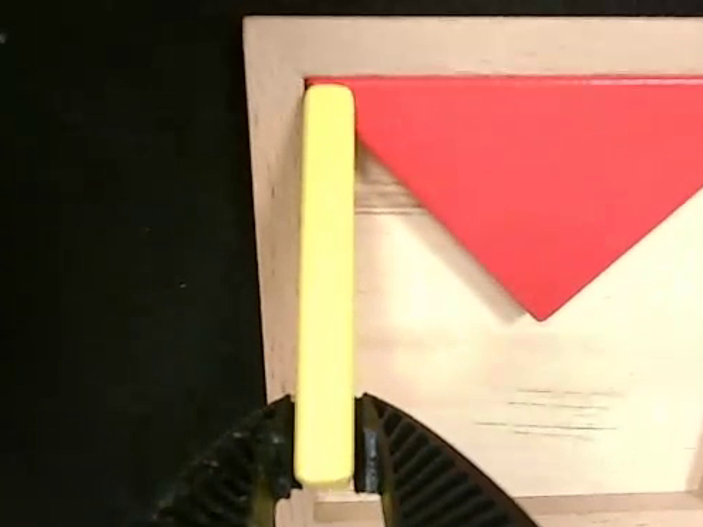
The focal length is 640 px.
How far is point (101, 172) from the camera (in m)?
0.127
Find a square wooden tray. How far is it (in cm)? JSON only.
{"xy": [492, 43], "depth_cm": 11.9}
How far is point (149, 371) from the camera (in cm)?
14.5
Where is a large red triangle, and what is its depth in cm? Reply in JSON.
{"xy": [563, 170], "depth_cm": 12.8}
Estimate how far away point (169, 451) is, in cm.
15.5
